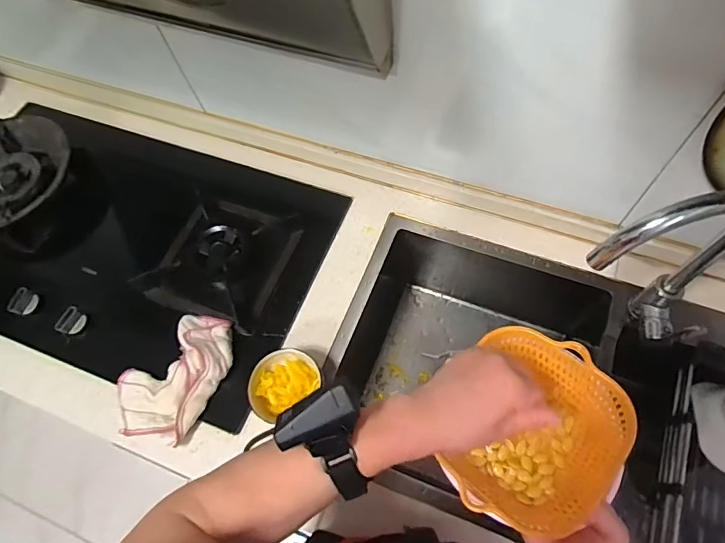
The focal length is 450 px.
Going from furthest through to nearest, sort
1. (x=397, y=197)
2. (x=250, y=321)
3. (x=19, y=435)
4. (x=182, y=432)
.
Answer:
(x=19, y=435)
(x=397, y=197)
(x=250, y=321)
(x=182, y=432)

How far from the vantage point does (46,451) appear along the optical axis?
120.1 centimetres

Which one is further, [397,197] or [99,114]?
[99,114]

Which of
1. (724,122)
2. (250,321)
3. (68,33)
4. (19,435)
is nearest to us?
(724,122)

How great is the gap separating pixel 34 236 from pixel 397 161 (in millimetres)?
641

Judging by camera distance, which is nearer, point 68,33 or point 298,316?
point 298,316

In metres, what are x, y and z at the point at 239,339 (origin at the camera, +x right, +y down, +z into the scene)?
(-0.192, 0.108, 0.726)

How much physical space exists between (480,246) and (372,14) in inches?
16.04

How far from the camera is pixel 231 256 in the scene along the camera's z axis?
2.505 feet

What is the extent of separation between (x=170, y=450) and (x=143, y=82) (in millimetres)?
1029

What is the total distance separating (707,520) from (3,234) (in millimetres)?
1144

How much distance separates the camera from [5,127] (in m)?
0.857

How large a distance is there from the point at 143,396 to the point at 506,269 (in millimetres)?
679

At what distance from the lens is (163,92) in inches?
51.82

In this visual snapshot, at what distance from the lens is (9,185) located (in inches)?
32.88

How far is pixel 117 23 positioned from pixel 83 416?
997mm

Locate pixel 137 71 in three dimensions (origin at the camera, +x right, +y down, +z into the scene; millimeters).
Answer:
(-588, -528, 1232)

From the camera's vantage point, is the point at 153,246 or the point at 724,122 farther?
the point at 153,246

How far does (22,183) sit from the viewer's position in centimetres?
85.2

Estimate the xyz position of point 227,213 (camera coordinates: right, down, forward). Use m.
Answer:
(-0.229, -0.100, 0.791)

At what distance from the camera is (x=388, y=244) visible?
2.610ft

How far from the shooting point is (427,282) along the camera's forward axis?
941 millimetres

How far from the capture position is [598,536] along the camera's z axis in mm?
382
